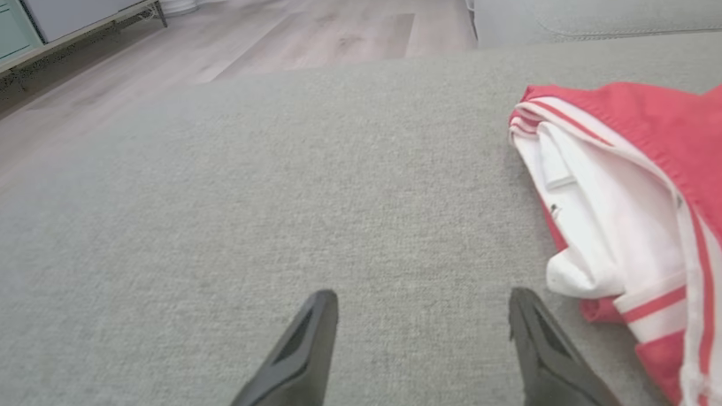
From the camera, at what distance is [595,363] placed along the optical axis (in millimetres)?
124

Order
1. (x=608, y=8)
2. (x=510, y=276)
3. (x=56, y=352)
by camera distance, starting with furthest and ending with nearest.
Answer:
(x=608, y=8)
(x=56, y=352)
(x=510, y=276)

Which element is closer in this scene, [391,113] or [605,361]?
[605,361]

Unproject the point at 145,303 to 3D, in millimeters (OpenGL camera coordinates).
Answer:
(-89, -43, -188)

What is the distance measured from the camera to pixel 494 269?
0.530 feet

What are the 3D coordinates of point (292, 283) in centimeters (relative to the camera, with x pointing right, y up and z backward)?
(-2.8, -3.3, -17.9)

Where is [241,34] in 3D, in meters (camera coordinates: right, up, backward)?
(-0.561, 0.800, -2.310)

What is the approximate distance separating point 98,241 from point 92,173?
0.324ft

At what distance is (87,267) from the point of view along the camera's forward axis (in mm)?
219

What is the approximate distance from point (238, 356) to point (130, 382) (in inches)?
1.56

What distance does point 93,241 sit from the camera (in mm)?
236

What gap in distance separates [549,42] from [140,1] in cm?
251.8

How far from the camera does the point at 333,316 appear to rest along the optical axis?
0.10 meters

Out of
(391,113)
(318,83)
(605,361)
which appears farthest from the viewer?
(318,83)

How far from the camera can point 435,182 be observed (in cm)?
21.3

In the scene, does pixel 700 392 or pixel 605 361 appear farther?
pixel 605 361

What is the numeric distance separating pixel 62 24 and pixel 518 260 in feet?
7.81

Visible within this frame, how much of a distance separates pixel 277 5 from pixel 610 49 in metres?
2.78

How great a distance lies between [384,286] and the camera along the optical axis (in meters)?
0.17

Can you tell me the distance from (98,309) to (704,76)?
0.35 metres

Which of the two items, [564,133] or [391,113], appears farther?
[391,113]

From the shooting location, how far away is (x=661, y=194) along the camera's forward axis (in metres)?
0.14

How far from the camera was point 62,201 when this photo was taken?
0.946 feet
